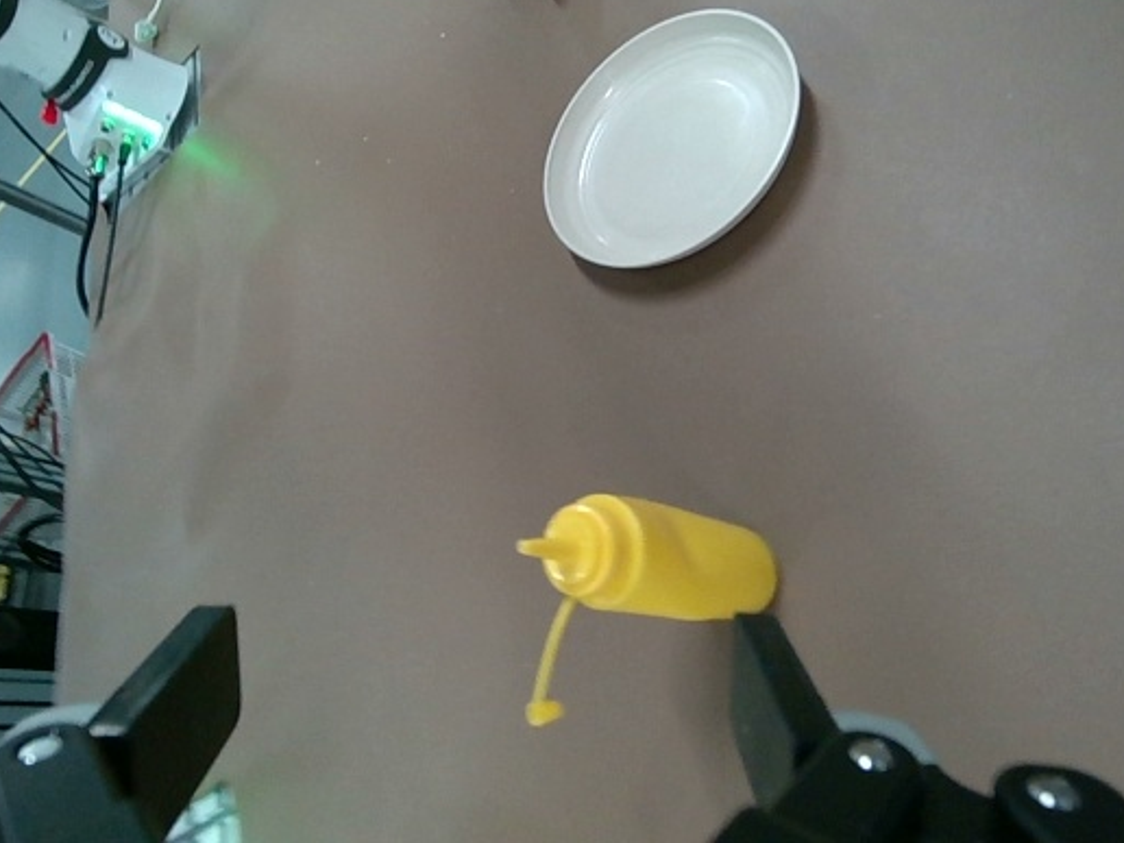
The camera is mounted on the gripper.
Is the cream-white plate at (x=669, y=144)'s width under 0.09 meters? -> No
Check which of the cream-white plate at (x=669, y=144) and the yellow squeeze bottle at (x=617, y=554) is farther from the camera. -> The cream-white plate
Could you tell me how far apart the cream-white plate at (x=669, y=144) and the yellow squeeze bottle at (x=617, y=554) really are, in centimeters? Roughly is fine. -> ~34 centimeters
